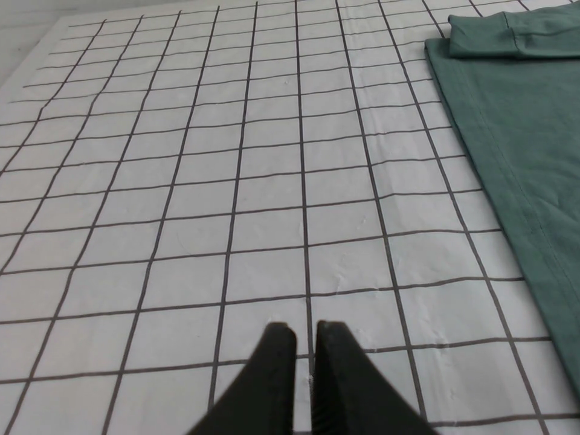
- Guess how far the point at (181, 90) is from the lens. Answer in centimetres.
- Looks like 51.0 cm.
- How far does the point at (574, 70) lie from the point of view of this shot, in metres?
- It's 0.442 m away.
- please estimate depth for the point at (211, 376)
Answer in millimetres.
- Roughly 263 mm.
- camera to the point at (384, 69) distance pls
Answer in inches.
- It's 19.4 in away.
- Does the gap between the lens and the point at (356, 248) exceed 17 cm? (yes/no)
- Yes.
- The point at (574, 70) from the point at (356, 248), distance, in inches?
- ~10.4 in
